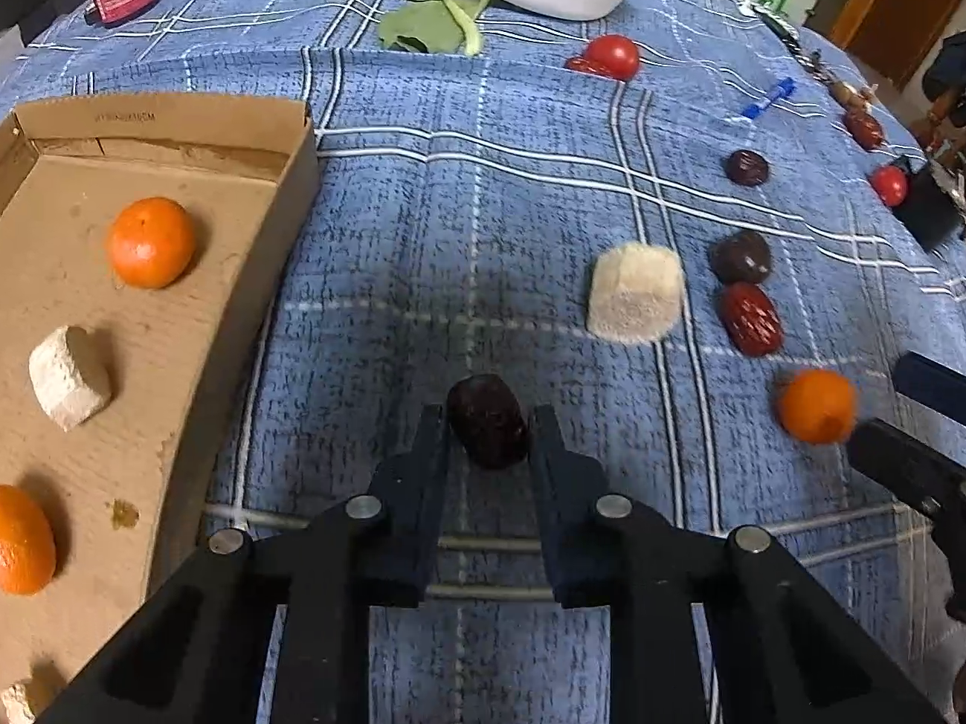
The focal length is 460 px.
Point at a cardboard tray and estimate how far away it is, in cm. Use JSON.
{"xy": [120, 142], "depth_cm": 15.2}
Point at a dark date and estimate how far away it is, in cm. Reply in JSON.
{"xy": [484, 414], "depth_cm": 11.9}
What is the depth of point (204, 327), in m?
0.13
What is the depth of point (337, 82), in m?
0.20
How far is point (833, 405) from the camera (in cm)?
12.6
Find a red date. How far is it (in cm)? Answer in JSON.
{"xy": [749, 313], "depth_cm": 15.2}
